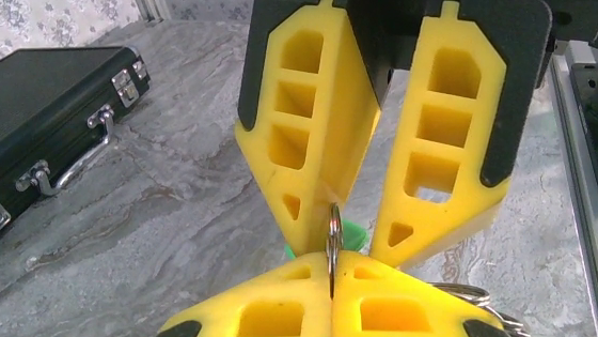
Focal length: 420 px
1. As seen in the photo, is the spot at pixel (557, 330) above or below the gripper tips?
In the photo, the spot at pixel (557, 330) is below the gripper tips.
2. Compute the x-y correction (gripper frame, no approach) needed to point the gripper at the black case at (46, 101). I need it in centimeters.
Move the gripper 28.9 cm to the left and 9.4 cm down.
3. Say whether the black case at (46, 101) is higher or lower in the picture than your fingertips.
The black case at (46, 101) is higher in the picture.
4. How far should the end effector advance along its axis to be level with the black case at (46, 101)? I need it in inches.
Around 12.6 in to go.
